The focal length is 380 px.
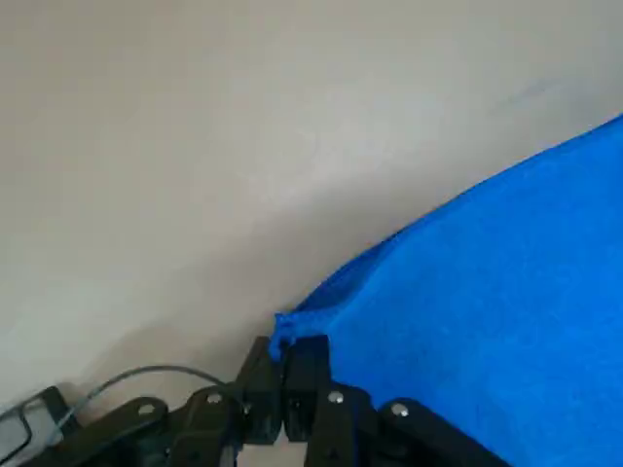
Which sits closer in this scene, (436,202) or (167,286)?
(436,202)

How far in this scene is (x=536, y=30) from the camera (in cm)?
21.9

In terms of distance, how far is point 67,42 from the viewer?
0.249 meters

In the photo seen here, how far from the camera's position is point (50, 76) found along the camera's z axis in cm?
25.3

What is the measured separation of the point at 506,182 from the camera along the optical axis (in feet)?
0.723

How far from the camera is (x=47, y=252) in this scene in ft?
0.875

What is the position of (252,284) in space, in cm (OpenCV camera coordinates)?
(-4.1, 3.2, 25.3)

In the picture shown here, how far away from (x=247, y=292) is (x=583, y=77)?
24.4 centimetres

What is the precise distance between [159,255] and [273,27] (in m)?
0.167

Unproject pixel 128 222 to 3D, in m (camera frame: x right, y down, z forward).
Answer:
(-0.128, -0.011, 0.258)

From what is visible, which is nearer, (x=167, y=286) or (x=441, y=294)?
(x=441, y=294)

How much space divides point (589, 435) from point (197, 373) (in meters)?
0.256

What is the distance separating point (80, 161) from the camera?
25.7 cm

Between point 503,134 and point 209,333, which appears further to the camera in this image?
point 209,333

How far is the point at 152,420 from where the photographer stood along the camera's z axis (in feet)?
0.310

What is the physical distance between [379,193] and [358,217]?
20mm

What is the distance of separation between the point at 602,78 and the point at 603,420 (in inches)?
8.14

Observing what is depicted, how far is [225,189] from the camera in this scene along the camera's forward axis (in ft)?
0.814

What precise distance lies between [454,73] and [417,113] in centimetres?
3.2

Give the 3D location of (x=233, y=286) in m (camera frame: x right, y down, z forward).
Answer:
(-0.055, 0.033, 0.254)

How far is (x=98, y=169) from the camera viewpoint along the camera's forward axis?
10.08 inches
